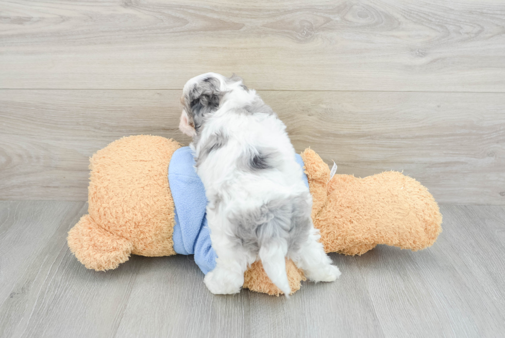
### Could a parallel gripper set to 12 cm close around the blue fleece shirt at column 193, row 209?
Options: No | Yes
No

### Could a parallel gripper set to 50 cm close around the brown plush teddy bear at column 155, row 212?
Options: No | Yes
Yes

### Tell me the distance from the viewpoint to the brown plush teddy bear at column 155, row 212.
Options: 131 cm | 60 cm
60 cm

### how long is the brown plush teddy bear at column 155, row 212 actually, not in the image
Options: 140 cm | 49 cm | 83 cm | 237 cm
49 cm

